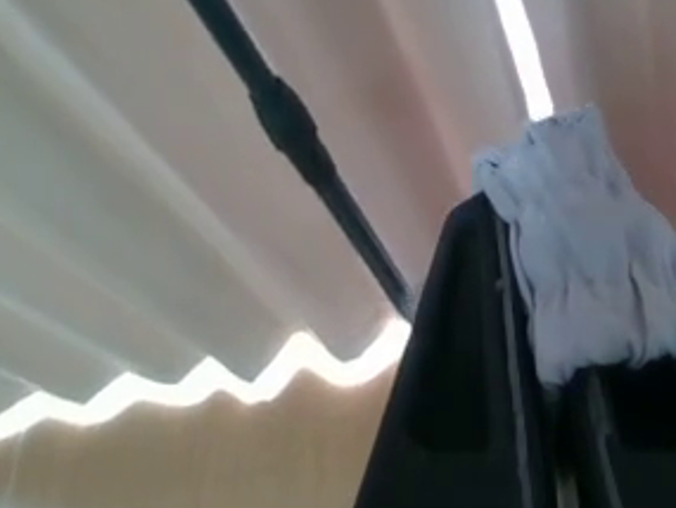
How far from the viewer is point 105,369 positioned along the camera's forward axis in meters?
1.396

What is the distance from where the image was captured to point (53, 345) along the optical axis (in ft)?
4.254

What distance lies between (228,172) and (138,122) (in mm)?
129

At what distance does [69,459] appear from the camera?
1557mm

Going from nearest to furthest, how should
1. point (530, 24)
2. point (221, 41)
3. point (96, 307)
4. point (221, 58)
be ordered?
point (221, 41) < point (530, 24) < point (221, 58) < point (96, 307)

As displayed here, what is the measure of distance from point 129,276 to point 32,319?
186 mm

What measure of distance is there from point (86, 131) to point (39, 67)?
4.69 inches

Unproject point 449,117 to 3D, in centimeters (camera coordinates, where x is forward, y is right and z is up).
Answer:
(86.2, 12.5, 15.4)

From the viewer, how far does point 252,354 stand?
4.533 feet

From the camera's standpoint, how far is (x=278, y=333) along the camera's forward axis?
136.1cm

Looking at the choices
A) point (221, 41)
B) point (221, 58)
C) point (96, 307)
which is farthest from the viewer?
point (96, 307)

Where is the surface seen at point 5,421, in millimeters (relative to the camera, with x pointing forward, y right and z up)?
(1573, -612, -312)

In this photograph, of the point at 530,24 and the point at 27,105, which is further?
the point at 27,105

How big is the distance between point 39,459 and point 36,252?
0.658 meters

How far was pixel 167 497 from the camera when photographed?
1428mm

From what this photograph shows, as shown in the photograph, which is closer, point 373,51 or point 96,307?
point 373,51

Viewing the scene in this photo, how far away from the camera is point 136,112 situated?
0.795 meters

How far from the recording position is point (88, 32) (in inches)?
28.30

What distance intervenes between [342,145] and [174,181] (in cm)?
19.1

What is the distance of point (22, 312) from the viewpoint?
47.24 inches

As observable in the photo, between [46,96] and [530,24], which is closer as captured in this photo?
[530,24]

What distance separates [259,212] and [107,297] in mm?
337

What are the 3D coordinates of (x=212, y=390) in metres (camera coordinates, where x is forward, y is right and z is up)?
(1.484, -0.224, -0.248)
